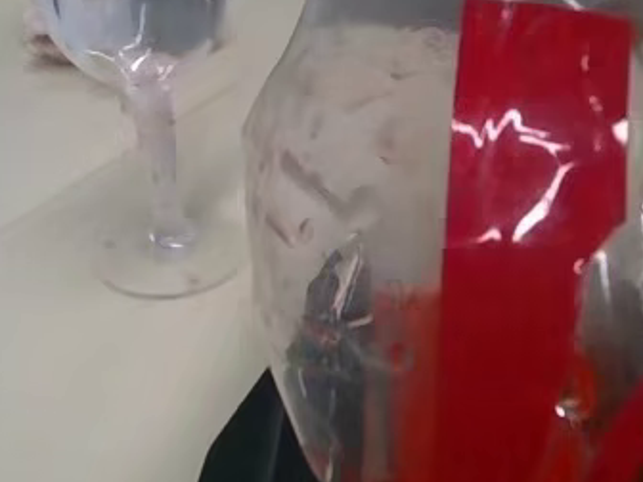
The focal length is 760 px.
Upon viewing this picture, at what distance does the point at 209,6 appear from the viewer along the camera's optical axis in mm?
282

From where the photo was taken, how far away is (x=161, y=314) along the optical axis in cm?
31.6

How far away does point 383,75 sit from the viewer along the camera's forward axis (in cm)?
7.4

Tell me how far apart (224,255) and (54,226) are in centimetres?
8.6

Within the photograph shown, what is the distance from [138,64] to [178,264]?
9.6 cm

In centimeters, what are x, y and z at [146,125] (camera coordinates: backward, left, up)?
(-30.9, 6.8, 4.6)

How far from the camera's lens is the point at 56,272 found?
1.121ft

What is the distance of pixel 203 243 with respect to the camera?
0.354 meters

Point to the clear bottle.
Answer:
(496,238)

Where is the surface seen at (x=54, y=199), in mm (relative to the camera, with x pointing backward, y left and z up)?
(-393, 130, 21)

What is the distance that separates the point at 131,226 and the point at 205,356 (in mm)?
101

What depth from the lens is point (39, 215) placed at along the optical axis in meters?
0.381

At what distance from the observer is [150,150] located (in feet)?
1.049

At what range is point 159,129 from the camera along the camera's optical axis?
31.1 centimetres
